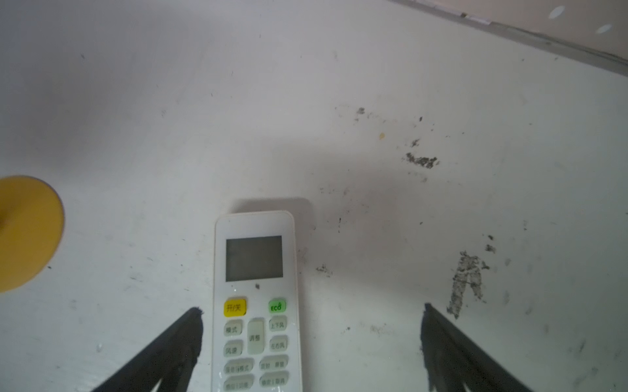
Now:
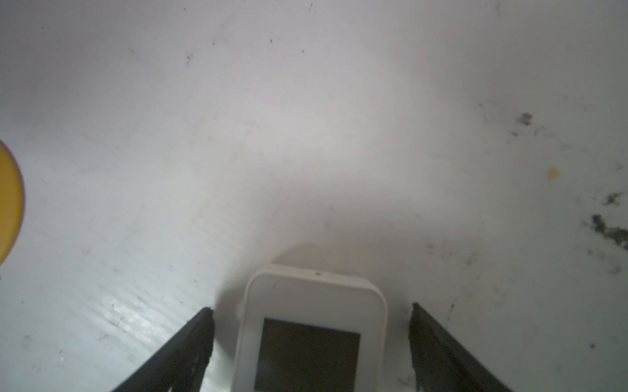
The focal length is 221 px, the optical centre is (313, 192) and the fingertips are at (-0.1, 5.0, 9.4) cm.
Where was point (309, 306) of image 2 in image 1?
[250, 227]
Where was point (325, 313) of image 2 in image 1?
[260, 229]
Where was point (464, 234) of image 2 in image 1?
[339, 178]
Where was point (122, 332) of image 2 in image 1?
[139, 282]
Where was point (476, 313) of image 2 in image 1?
[354, 220]
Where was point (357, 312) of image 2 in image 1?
[277, 224]
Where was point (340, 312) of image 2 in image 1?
[268, 226]
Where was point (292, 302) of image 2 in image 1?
[240, 227]
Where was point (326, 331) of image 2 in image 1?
[262, 238]
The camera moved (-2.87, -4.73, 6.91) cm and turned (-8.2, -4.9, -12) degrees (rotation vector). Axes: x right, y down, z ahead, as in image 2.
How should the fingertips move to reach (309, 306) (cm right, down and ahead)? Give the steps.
Same point in image 1: (250, 227)
Lens distortion: small
Without the rotation = (250, 227) rotated by (8.2, 4.9, 12) degrees = (268, 183)
Shift in y = 183 - 306 = -123 px
Pixels from centre = 183 - 192 = -9 px
Depth = (focal length * move down - pixels from centre * move ahead) / shift = (221 * (-4.73) - (-9) * 6.91) / (-123) = (-1045.33 - (-62.19)) / (-123) = -983.14 / (-123) = 8.0 cm
Right of the camera: about -0.1 cm
Down from the camera: about 3.9 cm
From the fingertips = (right, down, depth) - fingertips = (-0.1, 3.9, 8.0) - (-0.1, 5.0, 9.4) = (0.0, -1.1, -1.4) cm
Between the fingers? maybe
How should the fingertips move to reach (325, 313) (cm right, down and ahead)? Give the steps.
Same point in image 1: (260, 229)
Lens distortion: small
Without the rotation = (260, 229) rotated by (8.2, 4.9, 12) degrees = (277, 187)
Shift in y = 187 - 313 = -126 px
Pixels from centre = 187 - 192 = -5 px
Depth = (focal length * move down - pixels from centre * move ahead) / shift = (221 * (-4.73) - (-5) * 6.91) / (-126) = (-1045.33 - (-34.55)) / (-126) = -1010.78 / (-126) = 8.0 cm
Right of the camera: about 0.5 cm
Down from the camera: about 4.1 cm
From the fingertips = (right, down, depth) - fingertips = (0.5, 4.1, 8.0) - (-0.1, 5.0, 9.4) = (0.6, -0.9, -1.4) cm
Between the fingers? maybe
